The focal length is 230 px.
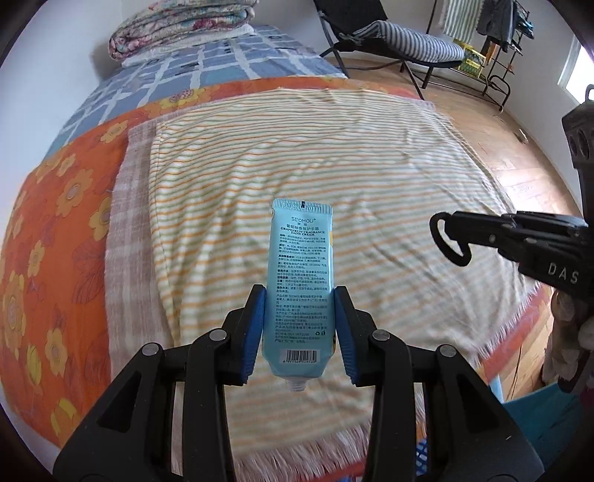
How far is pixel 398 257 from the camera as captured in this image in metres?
0.213

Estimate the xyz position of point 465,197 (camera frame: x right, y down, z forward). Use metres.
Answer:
(0.252, -0.055, 0.275)

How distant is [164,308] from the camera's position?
0.167 m

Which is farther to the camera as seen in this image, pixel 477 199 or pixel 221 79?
pixel 221 79

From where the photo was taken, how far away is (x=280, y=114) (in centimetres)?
31.1

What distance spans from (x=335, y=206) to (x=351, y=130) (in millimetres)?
151

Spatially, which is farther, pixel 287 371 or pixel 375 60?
pixel 375 60

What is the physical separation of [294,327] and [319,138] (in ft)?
0.844

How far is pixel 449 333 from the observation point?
0.581 ft

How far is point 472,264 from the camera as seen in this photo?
0.217 meters

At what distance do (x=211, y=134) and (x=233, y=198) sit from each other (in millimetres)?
123

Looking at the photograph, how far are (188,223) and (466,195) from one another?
37.4cm

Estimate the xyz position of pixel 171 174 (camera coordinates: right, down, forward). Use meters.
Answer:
(-0.152, -0.072, 0.239)

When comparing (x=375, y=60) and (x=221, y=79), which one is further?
(x=375, y=60)

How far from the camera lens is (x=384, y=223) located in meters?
0.232

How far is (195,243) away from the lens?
0.657ft

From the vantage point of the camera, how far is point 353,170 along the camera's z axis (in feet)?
0.870

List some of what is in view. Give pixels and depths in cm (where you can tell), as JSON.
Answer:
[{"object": "teal bin", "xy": [538, 419]}, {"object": "folded quilt", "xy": [178, 26]}, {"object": "light blue hand cream tube", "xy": [300, 274], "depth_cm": 11.8}, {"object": "striped bedspread", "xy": [334, 163], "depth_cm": 26.8}, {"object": "striped lounge chair", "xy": [401, 40]}, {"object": "hair tie", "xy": [447, 241]}]
